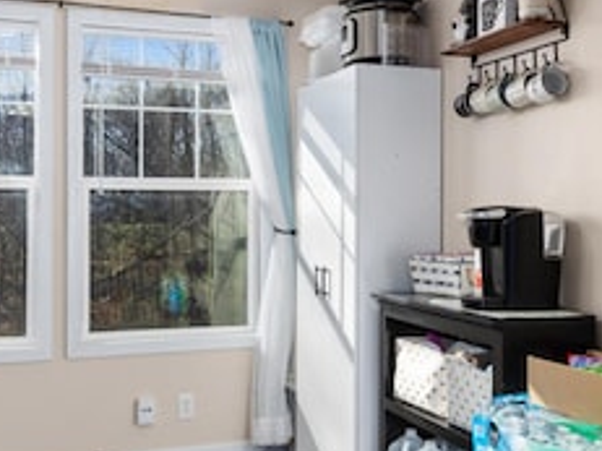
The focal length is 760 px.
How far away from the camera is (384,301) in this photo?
2.96 metres

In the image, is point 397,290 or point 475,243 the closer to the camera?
point 475,243

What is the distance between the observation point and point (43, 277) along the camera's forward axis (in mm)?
3517

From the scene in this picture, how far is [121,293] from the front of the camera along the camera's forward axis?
3707 millimetres

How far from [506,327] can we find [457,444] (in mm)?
523

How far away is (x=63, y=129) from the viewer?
354 cm

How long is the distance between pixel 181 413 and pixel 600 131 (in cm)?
237

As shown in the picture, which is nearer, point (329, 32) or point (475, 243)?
point (475, 243)

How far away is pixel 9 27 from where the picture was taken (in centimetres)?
347

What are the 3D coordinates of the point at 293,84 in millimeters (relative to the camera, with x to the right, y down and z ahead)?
(-52, -723, 3930)

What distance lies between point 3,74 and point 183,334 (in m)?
1.52

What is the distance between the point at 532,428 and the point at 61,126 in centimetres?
252

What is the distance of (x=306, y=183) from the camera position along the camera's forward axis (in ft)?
11.4

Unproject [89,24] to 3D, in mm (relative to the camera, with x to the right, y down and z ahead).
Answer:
(-1016, -958, 3588)

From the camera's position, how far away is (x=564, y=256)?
99.7 inches

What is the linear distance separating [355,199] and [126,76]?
139 cm

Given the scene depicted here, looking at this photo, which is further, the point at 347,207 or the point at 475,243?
the point at 347,207

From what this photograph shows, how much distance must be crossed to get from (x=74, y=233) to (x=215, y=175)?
772 millimetres

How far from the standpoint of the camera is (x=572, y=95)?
2488 millimetres

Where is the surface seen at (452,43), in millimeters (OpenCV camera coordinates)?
(563, -691, 2941)

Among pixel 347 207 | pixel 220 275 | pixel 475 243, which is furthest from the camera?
pixel 220 275

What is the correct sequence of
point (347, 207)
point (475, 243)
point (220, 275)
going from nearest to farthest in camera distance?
point (475, 243) → point (347, 207) → point (220, 275)

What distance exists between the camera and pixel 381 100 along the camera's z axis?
10.2 feet
